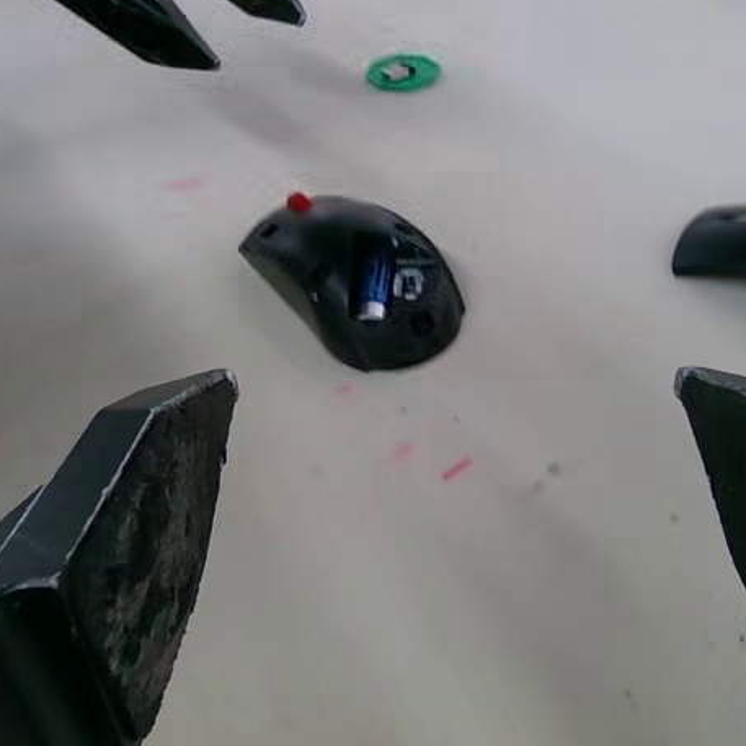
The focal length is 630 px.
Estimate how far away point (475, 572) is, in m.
0.185
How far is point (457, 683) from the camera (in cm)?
16.5
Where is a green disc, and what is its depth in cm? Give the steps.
Pixel: (397, 72)
Opposite edges: (368, 72), (439, 72)
Apparent size = 439 - 368 = 71 px
Real size: about 4.8 cm
Depth = focal length * real size / apparent size = 630 * 4.8 / 71 = 42.6 cm
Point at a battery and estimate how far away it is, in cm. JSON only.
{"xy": [374, 293], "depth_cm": 24.1}
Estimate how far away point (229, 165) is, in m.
0.351
